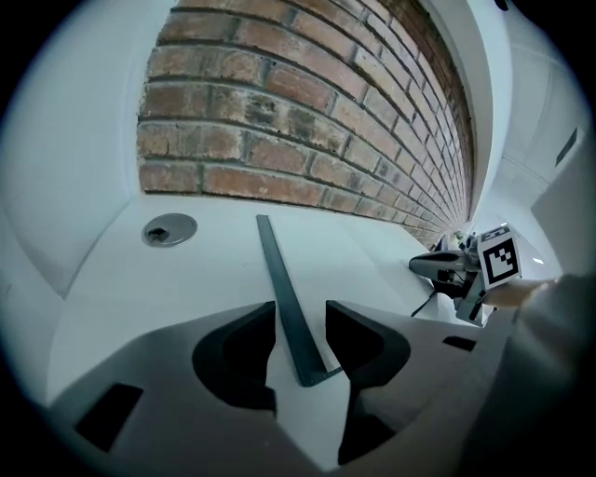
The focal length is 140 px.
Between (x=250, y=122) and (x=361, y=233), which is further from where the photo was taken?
(x=361, y=233)

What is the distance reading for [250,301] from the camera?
11.1 centimetres

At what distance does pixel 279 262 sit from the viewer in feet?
0.523

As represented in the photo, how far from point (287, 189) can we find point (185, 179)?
181 millimetres

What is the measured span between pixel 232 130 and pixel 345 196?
0.280m

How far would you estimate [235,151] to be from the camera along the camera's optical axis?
0.191m

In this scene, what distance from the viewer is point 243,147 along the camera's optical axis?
19.2 centimetres

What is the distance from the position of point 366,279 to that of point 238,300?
0.536ft

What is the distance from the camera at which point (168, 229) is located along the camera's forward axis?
13.2 centimetres

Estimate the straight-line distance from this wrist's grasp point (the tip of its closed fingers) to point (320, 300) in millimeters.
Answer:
32

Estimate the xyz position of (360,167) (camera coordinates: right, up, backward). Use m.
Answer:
(0.146, 0.159, -0.298)

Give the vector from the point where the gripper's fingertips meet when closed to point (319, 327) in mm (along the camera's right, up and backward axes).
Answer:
(11, -29, -2)

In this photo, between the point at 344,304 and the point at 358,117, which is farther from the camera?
the point at 358,117

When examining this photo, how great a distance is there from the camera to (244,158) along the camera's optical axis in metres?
0.204

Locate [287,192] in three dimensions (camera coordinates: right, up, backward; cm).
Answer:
(-2.3, 8.5, -27.3)

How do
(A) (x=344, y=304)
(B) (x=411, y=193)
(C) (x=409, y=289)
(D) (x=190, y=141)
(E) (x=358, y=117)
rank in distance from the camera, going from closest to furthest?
(A) (x=344, y=304) → (D) (x=190, y=141) → (C) (x=409, y=289) → (E) (x=358, y=117) → (B) (x=411, y=193)

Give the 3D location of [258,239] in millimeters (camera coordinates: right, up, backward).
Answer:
(-52, -7, -177)

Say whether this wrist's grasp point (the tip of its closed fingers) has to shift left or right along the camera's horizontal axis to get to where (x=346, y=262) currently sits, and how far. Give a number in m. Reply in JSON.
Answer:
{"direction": "right", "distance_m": 0.063}

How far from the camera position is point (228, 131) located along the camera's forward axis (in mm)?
169

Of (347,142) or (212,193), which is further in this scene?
(347,142)

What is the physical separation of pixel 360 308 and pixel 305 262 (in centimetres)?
10.2

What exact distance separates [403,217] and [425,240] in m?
0.804

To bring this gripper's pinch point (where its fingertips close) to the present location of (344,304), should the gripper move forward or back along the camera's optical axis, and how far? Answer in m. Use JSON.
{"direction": "back", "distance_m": 0.022}

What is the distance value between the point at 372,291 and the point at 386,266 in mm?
86

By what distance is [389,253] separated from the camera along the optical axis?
0.273m

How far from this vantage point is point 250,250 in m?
0.159

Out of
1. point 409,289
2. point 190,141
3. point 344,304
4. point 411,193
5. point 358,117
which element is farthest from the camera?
point 411,193
